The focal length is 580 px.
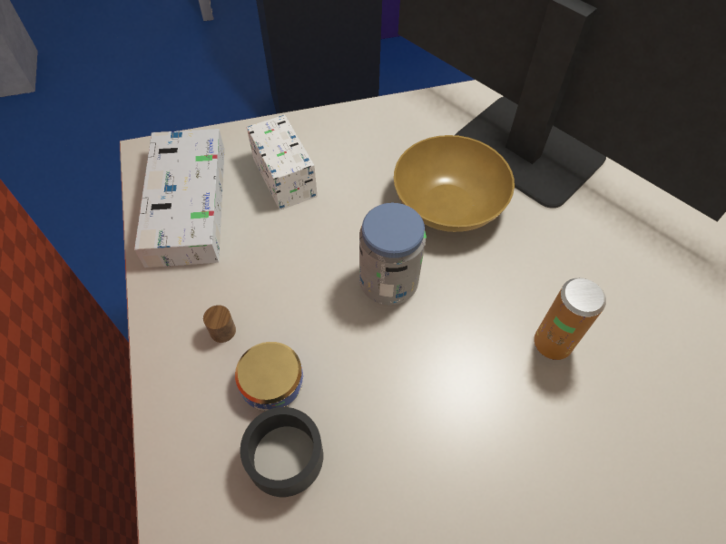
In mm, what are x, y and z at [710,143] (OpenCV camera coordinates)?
(448, -166, 747)

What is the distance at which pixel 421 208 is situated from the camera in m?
0.914

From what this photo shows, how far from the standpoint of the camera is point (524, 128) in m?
0.922

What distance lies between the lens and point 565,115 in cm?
88.2

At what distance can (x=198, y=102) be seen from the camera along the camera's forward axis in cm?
229.9

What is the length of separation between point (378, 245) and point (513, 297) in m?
0.239

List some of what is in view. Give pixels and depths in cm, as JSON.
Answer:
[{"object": "cylinder", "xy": [220, 324], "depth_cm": 76.3}, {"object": "can", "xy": [569, 317], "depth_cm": 68.7}, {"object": "bowl", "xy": [454, 182], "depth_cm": 94.3}, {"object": "box", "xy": [181, 199], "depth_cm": 86.5}]

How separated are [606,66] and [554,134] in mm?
217

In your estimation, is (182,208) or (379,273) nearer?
(379,273)

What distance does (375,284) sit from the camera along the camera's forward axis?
78.3 centimetres

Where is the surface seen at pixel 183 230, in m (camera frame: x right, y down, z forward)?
(-0.259, -0.060, 0.835)

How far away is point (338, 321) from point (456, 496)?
0.903ft

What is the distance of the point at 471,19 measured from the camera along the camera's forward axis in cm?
89.5

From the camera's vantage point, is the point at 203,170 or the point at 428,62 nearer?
the point at 203,170

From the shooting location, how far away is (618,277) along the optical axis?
85.3cm

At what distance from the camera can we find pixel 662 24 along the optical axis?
69.7 cm

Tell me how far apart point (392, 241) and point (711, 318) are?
0.477 m

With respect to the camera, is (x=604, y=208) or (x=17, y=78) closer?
(x=604, y=208)
